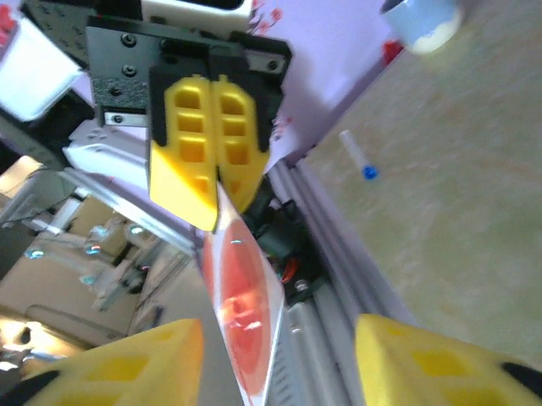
**Question:** Which horizontal direction must the small blue-capped tube at <369, 172> itself travel to be centred in the picture?
a: right
b: left
**Answer:** b: left

**Question:** The red-and-pale card at <243, 285> stays put while the small blue-capped tube at <369, 172> is moved to it. Is that move closer to the camera or farther from the camera?
a: closer
b: farther
**Answer:** a: closer

**Question:** Should the red-and-pale card at <243, 285> go down or up in the frame in order to reach the small blue-capped tube at <369, 172>?
a: down
b: up
**Answer:** b: up

**Question:** If the robot picked up the red-and-pale card at <243, 285>, which horizontal direction would it need to carry it to reach the small blue-capped tube at <369, 172>?
a: left
b: right
**Answer:** b: right

